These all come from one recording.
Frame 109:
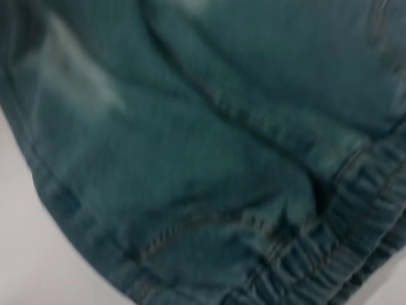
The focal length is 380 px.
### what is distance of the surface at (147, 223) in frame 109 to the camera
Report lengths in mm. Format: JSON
{"answer_mm": 301}

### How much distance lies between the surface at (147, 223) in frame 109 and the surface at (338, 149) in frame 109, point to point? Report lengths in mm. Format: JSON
{"answer_mm": 153}

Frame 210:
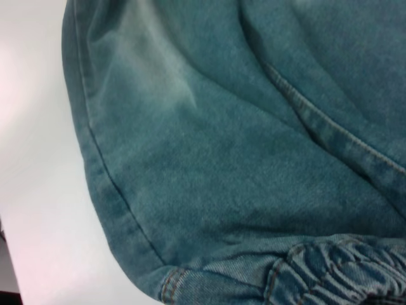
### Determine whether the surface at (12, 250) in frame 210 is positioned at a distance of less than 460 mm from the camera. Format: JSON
{"answer": true}

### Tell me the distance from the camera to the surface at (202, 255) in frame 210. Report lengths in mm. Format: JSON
{"answer_mm": 252}

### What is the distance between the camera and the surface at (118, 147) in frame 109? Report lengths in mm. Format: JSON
{"answer_mm": 339}

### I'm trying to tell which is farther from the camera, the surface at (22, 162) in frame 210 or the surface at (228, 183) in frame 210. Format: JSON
{"answer": "surface at (22, 162) in frame 210"}

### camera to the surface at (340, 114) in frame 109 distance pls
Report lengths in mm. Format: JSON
{"answer_mm": 279}

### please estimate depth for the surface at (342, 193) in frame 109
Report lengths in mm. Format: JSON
{"answer_mm": 256}

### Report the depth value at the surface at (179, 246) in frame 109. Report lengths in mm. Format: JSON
{"answer_mm": 287}

